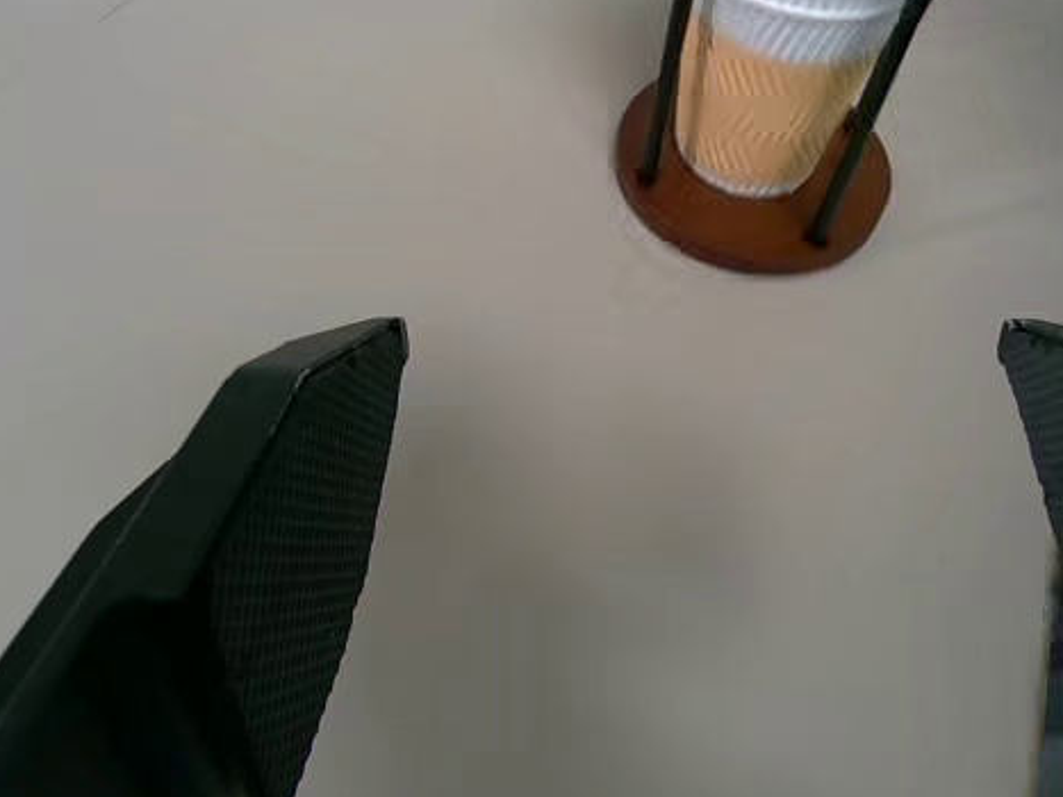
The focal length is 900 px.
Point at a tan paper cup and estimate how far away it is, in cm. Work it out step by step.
Position in the image: (772, 74)
Endpoints: (681, 69), (850, 107)
Apparent size = √((850 - 681)² + (107 - 69)²) = 173 px
True size ≈ 5.6 cm
Depth = focal length · true size / apparent size = 900 · 5.6 / 173 = 29.1 cm
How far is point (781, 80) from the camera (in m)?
0.274
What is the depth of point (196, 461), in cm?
6.8
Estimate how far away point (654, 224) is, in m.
0.314
